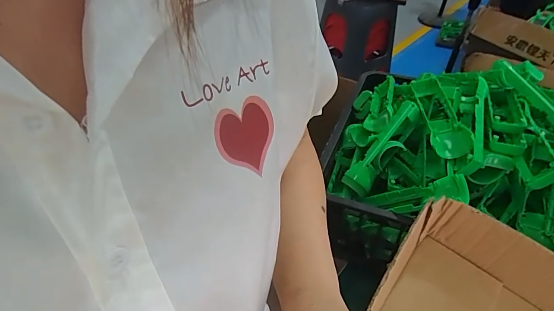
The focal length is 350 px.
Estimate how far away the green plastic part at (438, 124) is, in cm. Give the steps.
Endpoints: (412, 81), (462, 156)
Physical size ≈ 13.7 cm
Size in the image = √((462 − 412)² + (156 − 81)²) = 90 px
Distance = focal length × physical size / size in the image = 350 × 13.7 / 90 = 53.3 cm
